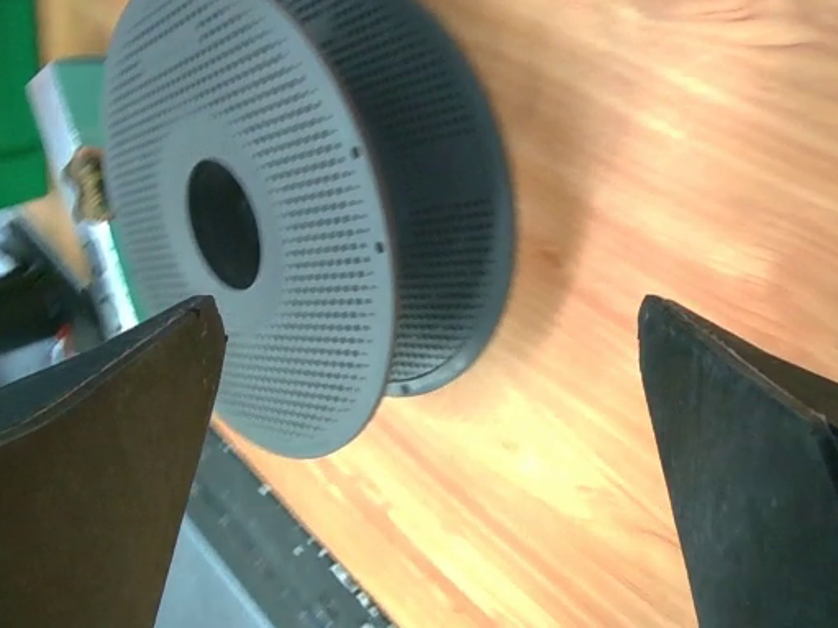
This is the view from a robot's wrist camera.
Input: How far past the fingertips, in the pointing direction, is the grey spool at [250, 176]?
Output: 99 mm
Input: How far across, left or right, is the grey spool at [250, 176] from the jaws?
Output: Left: 60 mm
